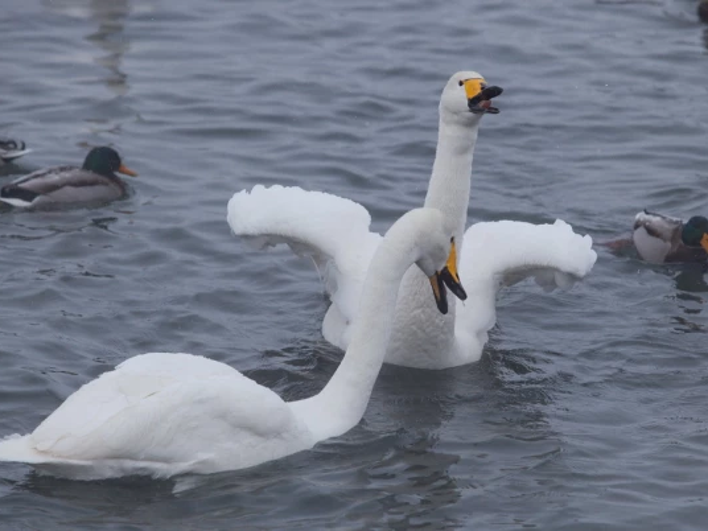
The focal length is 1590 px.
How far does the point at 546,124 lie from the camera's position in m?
15.6

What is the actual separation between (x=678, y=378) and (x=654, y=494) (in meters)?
1.86

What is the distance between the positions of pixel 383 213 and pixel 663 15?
807 cm

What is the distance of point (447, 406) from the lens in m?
9.33

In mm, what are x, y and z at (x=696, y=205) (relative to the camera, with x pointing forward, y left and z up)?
(13806, -2973, 521)

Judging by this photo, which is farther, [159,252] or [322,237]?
[159,252]

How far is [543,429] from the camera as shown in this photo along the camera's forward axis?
29.6 feet

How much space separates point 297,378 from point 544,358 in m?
1.65

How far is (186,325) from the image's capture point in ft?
34.5

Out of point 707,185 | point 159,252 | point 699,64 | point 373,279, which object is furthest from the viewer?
point 699,64

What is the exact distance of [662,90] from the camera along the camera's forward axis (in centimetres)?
1672

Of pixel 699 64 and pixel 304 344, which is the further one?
pixel 699 64

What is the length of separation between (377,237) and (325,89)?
6.55 meters

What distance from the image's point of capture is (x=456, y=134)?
9.55 meters

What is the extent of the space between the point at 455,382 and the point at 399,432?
96 centimetres

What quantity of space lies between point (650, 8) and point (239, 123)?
676cm

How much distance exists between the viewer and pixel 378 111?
16.0m

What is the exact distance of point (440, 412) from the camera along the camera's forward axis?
30.3ft

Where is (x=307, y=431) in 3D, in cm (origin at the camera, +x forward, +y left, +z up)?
(826, 24, -86)

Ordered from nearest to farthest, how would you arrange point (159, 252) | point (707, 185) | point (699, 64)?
1. point (159, 252)
2. point (707, 185)
3. point (699, 64)

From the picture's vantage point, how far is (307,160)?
569 inches

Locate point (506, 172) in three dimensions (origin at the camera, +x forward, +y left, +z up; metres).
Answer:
(14.18, -1.36, 0.83)

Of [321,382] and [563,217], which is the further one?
[563,217]
